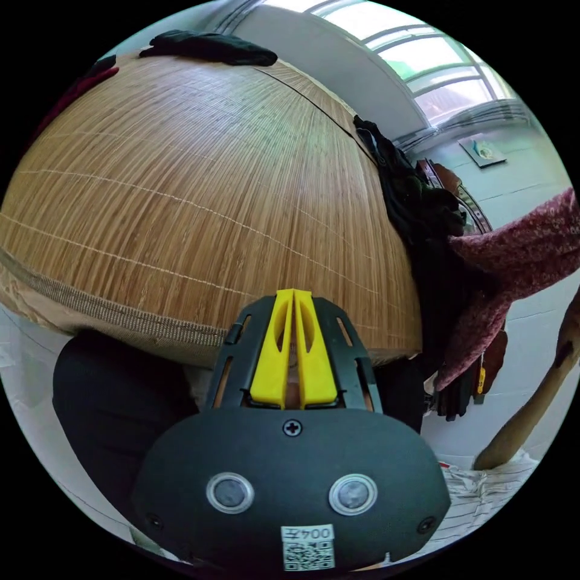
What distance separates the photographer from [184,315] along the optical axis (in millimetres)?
130

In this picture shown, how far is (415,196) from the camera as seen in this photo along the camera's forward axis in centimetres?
56.3

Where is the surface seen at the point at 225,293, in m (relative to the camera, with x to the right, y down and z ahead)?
(-0.065, -0.002, 0.155)

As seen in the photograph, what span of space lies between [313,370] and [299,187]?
27.6cm

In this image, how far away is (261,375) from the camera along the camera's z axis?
0.223 ft

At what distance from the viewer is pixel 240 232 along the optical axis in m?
0.17

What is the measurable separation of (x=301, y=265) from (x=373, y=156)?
819 millimetres

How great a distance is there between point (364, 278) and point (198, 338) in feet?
0.98

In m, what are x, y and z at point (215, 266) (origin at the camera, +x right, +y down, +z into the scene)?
(-0.074, -0.028, 0.153)

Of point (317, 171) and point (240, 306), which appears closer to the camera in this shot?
point (240, 306)

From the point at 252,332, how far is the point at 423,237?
771mm

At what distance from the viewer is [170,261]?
127 millimetres

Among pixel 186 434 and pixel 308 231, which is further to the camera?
pixel 308 231

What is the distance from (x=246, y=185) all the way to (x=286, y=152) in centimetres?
14.1

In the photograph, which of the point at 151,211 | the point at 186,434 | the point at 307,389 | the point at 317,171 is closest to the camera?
the point at 186,434

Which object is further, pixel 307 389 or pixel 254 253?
pixel 254 253

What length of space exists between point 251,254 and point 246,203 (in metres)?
0.07

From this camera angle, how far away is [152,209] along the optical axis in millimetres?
120

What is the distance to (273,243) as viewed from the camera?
0.651 ft

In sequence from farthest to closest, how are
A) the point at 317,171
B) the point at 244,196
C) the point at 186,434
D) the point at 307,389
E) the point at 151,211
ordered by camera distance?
the point at 317,171, the point at 244,196, the point at 151,211, the point at 307,389, the point at 186,434

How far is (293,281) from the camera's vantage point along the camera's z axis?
20.8cm

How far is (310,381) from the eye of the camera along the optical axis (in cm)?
6.7

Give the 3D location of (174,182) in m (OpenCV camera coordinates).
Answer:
(-0.128, -0.123, 0.134)
